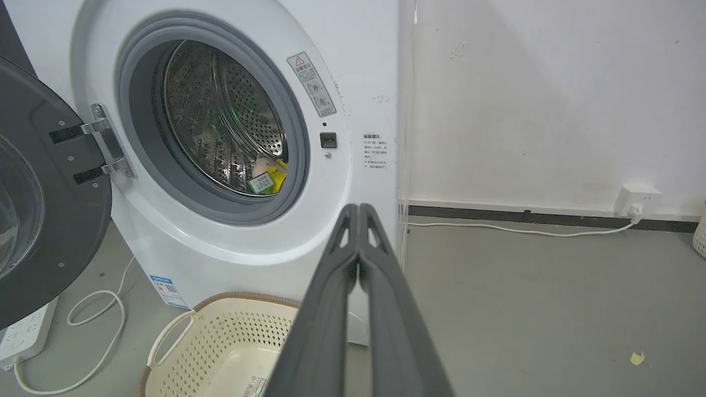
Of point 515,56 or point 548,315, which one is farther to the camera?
point 515,56

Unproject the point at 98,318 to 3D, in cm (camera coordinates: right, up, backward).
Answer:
(-70.0, -34.4, -71.6)

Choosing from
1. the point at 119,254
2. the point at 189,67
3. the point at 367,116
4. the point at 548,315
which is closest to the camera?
the point at 367,116

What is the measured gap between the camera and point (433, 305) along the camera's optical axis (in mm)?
683

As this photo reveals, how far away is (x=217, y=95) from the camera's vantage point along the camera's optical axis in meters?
0.549

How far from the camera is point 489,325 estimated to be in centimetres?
62.2

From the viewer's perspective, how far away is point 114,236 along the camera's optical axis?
1042 mm

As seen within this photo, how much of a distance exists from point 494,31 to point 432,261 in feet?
2.100

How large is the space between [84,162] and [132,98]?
139 mm

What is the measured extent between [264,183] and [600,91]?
2.889 ft

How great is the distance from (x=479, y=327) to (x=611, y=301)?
1.138 ft

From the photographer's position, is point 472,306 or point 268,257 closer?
point 268,257

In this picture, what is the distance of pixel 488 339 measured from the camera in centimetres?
59.3

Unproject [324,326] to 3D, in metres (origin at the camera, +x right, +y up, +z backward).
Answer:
(-0.006, -0.030, -0.061)

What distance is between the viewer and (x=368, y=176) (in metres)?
0.364

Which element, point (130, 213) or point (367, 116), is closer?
point (367, 116)

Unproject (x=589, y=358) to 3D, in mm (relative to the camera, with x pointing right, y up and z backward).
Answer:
(496, -341, -534)

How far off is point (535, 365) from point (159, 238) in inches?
32.34

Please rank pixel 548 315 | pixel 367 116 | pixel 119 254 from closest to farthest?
1. pixel 367 116
2. pixel 548 315
3. pixel 119 254

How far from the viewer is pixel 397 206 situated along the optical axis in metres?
0.380

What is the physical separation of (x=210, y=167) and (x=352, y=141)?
38.9 cm

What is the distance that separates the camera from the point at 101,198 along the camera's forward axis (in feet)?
1.532

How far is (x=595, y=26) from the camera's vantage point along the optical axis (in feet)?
2.014
